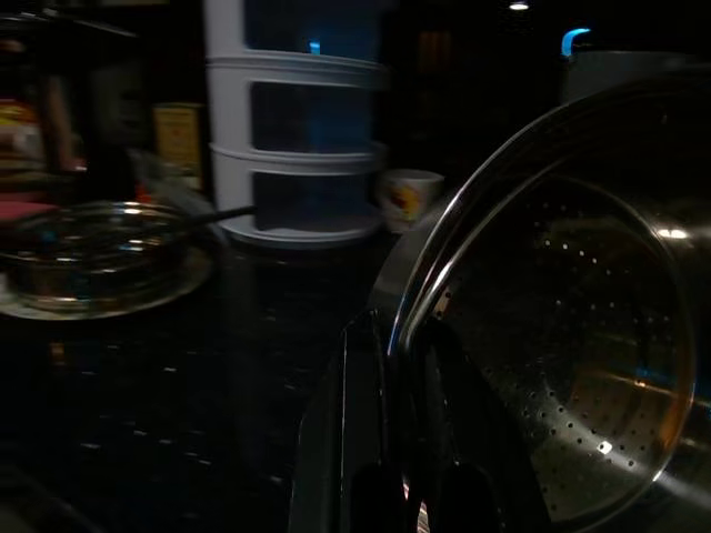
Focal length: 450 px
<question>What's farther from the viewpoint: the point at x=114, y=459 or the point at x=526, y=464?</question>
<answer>the point at x=114, y=459</answer>
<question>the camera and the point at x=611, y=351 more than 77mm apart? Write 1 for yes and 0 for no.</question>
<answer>1</answer>
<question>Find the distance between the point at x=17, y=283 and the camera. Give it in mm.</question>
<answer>371mm</answer>
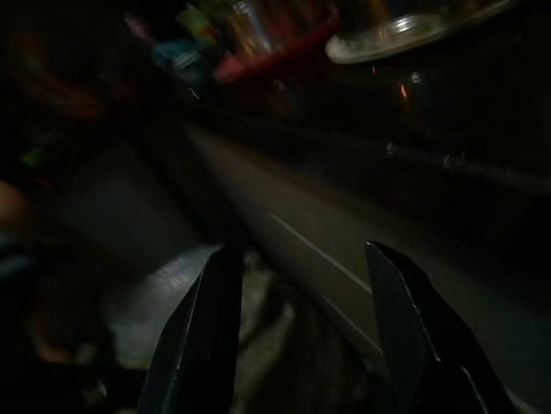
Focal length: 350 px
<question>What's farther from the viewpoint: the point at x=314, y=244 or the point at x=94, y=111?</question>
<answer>the point at x=94, y=111</answer>
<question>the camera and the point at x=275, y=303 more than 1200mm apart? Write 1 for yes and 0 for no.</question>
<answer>0</answer>
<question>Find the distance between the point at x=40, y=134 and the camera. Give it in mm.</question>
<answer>912mm</answer>
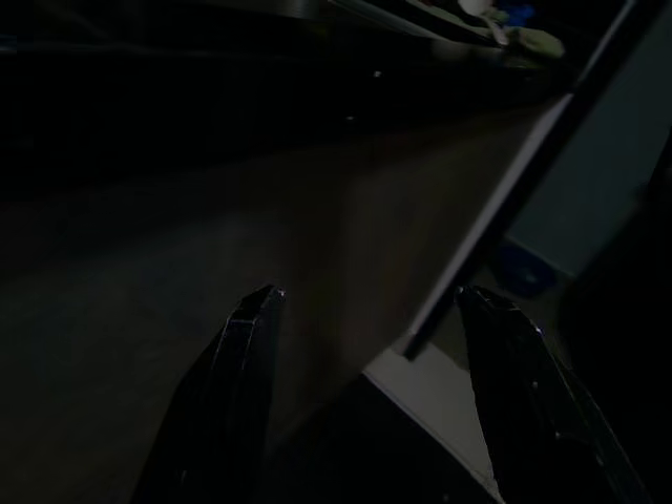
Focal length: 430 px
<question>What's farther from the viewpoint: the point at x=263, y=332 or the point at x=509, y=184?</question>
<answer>the point at x=509, y=184</answer>
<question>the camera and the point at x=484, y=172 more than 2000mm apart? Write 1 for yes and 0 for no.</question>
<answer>0</answer>
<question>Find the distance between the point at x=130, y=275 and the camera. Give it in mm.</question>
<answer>235mm</answer>
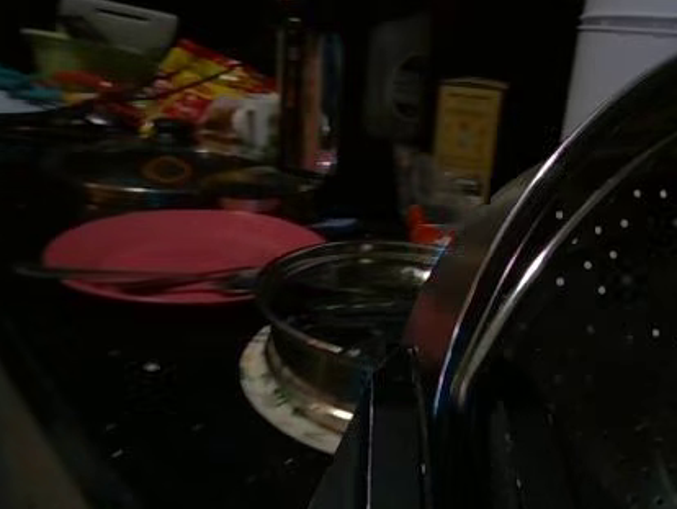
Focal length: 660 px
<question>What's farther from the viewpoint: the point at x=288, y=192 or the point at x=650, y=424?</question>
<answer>the point at x=288, y=192</answer>
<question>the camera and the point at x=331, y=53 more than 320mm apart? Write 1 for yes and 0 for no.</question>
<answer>1</answer>
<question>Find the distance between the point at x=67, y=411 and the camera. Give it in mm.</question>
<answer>334mm</answer>
